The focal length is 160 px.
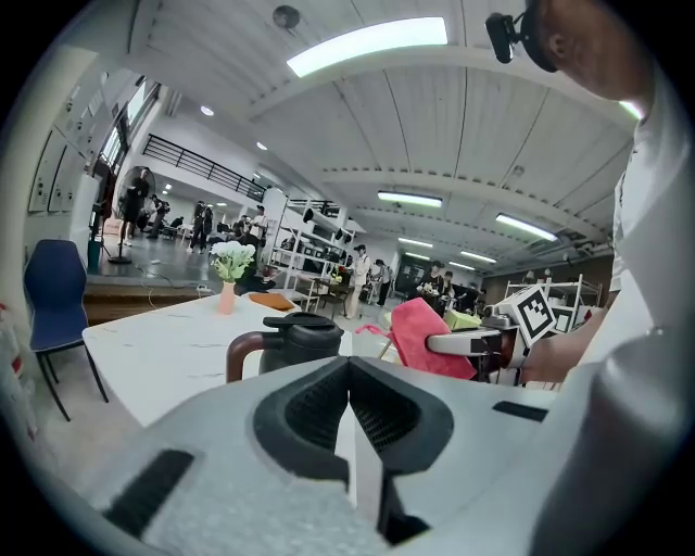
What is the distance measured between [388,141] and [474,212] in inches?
94.71

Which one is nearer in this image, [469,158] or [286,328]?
[286,328]

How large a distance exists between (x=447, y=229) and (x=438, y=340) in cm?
509.9

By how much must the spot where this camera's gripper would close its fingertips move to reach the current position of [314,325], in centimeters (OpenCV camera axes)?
(-5.5, 1.8, 11.6)

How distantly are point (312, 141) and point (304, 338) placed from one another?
10.371 ft

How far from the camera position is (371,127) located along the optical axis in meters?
1.725

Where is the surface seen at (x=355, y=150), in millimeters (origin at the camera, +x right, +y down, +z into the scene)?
(137, -2059, 2316)

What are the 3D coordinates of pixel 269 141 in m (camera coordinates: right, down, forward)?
(-1.271, -2.196, 2.098)

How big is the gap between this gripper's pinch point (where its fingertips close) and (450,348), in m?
0.165

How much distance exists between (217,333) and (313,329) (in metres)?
0.438

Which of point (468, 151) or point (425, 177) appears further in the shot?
point (425, 177)

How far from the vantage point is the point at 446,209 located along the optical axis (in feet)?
10.585

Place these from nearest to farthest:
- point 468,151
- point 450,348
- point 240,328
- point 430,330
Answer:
point 450,348
point 430,330
point 240,328
point 468,151

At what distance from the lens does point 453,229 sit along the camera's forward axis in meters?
4.094

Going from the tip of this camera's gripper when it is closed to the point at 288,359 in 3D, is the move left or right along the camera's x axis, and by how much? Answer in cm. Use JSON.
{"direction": "left", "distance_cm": 8.7}

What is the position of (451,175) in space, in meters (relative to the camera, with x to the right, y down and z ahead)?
(1.678, -1.615, 2.145)

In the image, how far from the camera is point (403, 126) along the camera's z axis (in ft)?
5.100

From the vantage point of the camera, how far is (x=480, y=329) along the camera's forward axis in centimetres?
20.4

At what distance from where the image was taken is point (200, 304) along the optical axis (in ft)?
1.776

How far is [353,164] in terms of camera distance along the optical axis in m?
2.750

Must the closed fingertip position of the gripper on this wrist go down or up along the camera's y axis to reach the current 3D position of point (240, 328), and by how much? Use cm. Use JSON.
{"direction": "down", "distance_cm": 13.7}

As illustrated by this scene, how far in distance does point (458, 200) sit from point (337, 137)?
252.1 centimetres

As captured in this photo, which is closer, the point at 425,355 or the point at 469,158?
the point at 425,355

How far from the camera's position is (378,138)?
1.906 meters

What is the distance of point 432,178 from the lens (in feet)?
7.774

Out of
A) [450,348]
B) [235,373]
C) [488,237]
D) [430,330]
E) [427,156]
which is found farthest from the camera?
[488,237]

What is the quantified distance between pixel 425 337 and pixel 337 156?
10.824 ft
